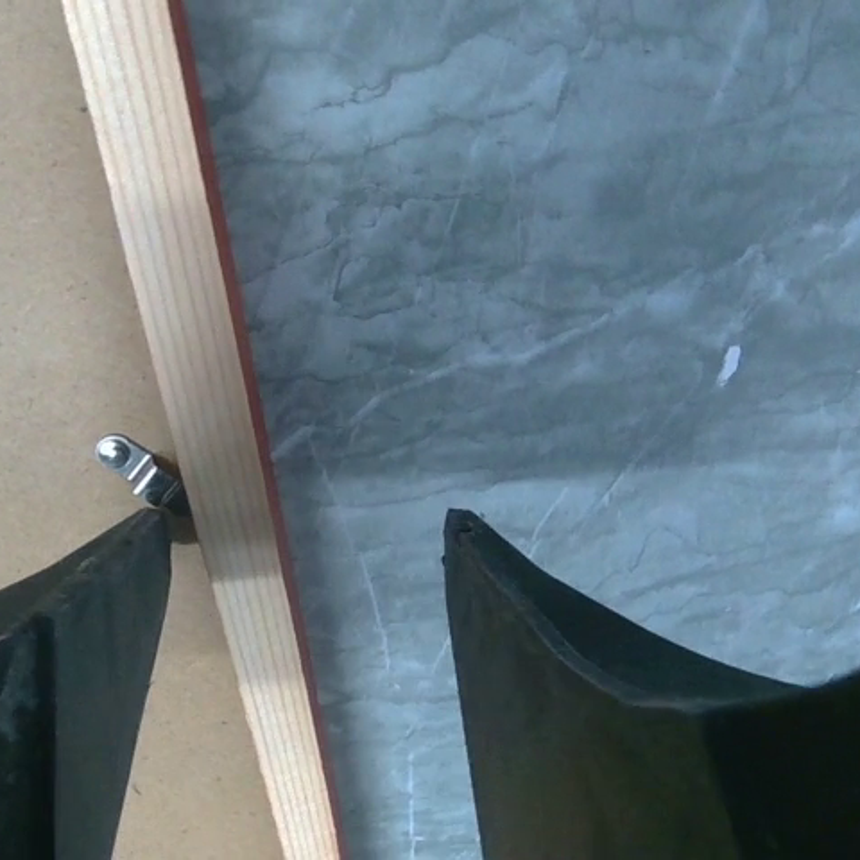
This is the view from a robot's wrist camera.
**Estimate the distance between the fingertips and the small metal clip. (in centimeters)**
3.1 cm

